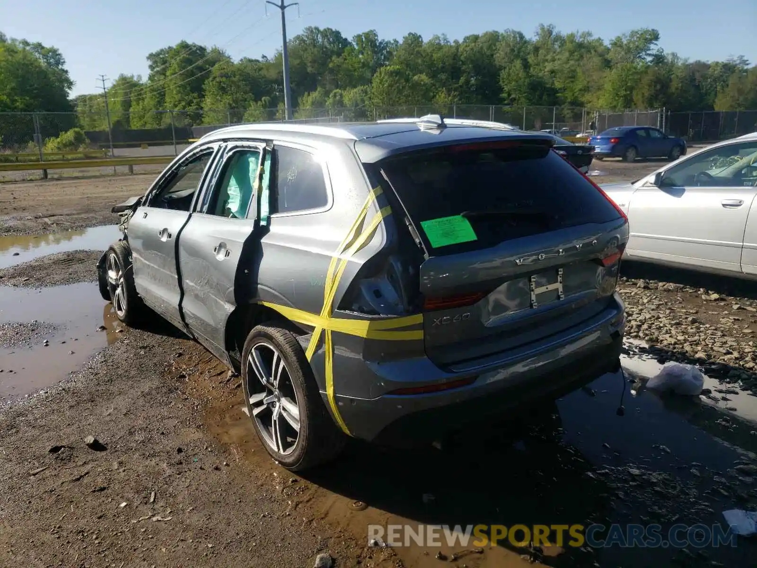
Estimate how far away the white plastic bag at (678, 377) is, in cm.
414.5
